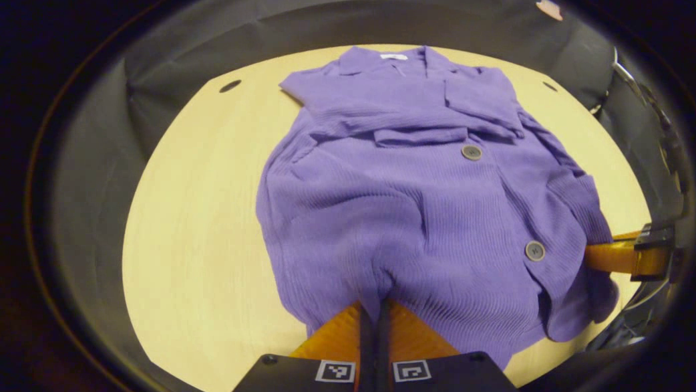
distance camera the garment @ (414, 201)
Approximately 0.164 m.
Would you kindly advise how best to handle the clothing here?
Grip the fabric gently by its edges and smooth out the wrinkles before folding, taking care not to pull on the buttons.
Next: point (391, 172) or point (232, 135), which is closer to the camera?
Point (391, 172), I think.
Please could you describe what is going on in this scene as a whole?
A purple ribbed garment is spread on a light wooden table, with its collar at the far side and its sleeves folded across it. One orange-fingered gripper is pinching the fabric near the front of the view, and another is touching it on the right. It looks as though the garment is being folded or straightened.
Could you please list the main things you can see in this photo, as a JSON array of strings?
["purple ribbed garment with buttons", "light wooden table", "gripper with orange fingers and black-and-white markers", "second orange-fingered gripper at the right", "dark surroundings behind the table"]
